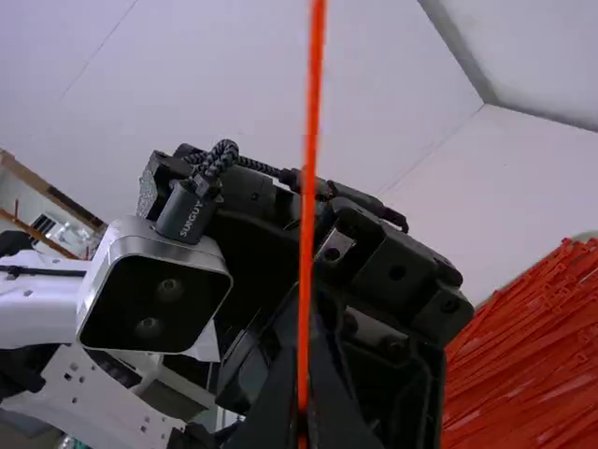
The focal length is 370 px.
Q1. Give the depth of point (442, 292) relative to the camera. In cm, please. Answer in a sentence.
A1. Point (442, 292) sits 14 centimetres from the camera.

Q2. quick q: point (575, 294) farther from cam than point (328, 220)?
A2. Yes

Q3. What is the range offset of point (190, 402) behind point (262, 28)? In cm, please. Answer in a sentence.
A3. Subtracting the depth of point (262, 28) from that of point (190, 402) gives 55 centimetres.

Q4. For this image, determine the depth of point (25, 149). In cm, please. Answer in a sentence.
A4. From the viewpoint of this photo, point (25, 149) is 71 centimetres away.

Q5. How much distance separates the camera from point (434, 246)? In cm, please. Answer in a sentence.
A5. In camera coordinates, point (434, 246) has a depth of 62 centimetres.

Q6. how far between point (328, 220) and point (575, 294)
In cm, please. Answer in a sentence.
A6. The straight-line distance between point (328, 220) and point (575, 294) is 40 centimetres.

